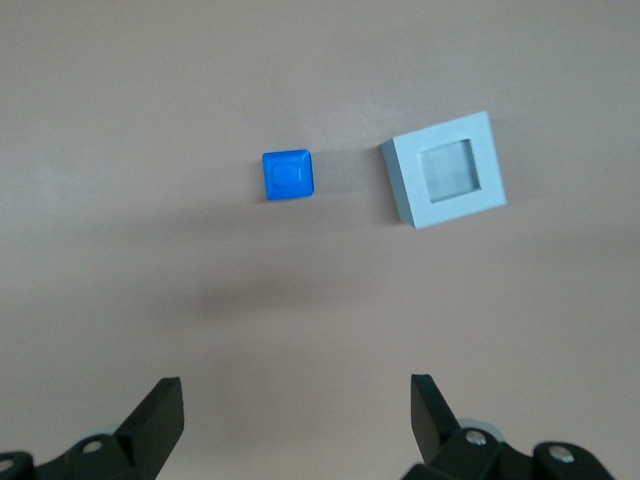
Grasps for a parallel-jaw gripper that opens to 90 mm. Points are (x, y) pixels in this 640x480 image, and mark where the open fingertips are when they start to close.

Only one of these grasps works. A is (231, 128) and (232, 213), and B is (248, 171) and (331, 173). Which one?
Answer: B

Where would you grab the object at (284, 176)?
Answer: [[256, 178], [323, 172]]

